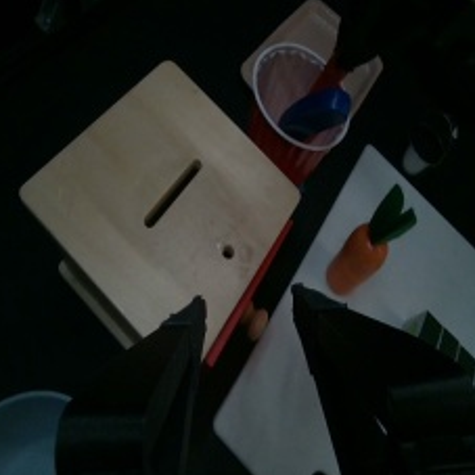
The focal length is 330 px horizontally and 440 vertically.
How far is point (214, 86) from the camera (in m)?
0.43
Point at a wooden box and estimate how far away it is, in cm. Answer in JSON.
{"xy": [155, 193], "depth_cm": 24.0}
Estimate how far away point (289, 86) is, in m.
0.36
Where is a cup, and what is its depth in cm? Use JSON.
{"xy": [291, 84], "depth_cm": 35.5}
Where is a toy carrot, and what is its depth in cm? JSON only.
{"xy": [367, 252], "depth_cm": 31.0}
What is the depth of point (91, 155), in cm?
23.7
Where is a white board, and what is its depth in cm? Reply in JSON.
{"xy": [404, 319], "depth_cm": 39.0}
